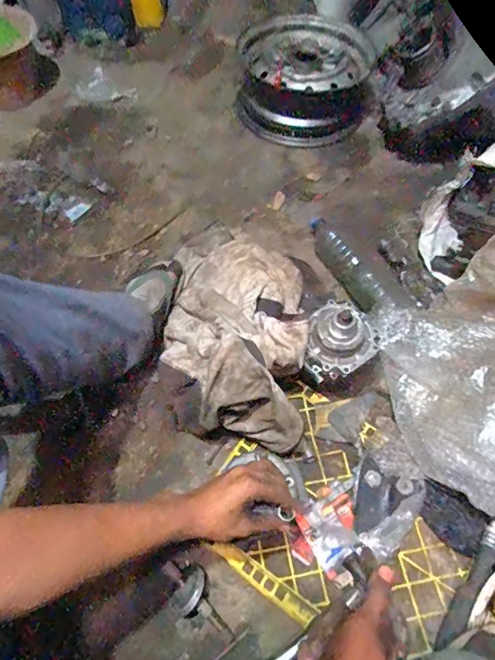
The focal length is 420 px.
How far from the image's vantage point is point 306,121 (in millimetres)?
1056

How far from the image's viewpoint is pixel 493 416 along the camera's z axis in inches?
23.61

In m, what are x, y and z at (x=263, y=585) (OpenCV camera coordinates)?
(0.024, 0.384, 0.630)

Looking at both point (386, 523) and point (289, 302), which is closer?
point (386, 523)

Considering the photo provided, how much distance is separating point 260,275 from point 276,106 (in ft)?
1.647

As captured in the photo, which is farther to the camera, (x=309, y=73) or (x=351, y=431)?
(x=309, y=73)

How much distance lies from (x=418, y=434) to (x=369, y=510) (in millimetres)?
143

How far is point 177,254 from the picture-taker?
0.909 meters

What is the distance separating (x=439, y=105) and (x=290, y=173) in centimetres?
34.5

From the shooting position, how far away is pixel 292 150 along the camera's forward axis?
1.066m

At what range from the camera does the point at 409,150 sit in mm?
990

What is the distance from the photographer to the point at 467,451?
1.987 ft

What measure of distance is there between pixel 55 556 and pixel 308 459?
0.438 m

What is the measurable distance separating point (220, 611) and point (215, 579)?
0.137 feet

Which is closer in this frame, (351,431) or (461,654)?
(461,654)

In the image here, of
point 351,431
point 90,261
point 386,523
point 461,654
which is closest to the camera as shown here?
point 461,654

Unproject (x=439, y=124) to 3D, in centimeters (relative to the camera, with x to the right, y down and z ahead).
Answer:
(42.3, -45.3, 94.4)

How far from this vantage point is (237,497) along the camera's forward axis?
0.480 metres

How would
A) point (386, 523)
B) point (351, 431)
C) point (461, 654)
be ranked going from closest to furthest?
point (461, 654) < point (386, 523) < point (351, 431)

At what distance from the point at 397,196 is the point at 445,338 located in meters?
0.426

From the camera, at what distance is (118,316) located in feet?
2.199

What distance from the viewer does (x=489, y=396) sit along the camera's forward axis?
0.628 metres

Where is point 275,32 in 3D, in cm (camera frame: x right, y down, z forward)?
(7.1, -75.1, 108.7)
